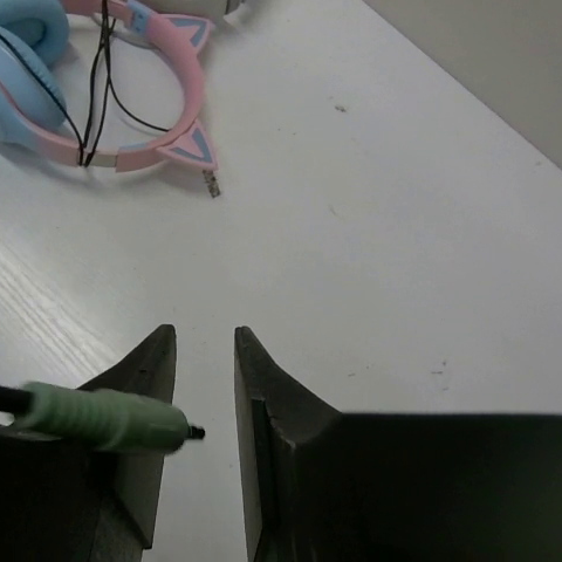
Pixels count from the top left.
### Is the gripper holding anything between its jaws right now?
No, the jaws are open with nothing gripped between them, though a green cylindrical object appears in front of the left one.

### Left of the end effector or right of it, where's the spot at pixel column 105, row 419?
left

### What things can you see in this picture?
There are pink and blue cat-ear headphones with a black cable, a green ribbed cylindrical object with a dark tip, dark gripper jaws and a white tabletop.

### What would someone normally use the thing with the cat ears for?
It is normally worn over the ears to listen to music or other audio.

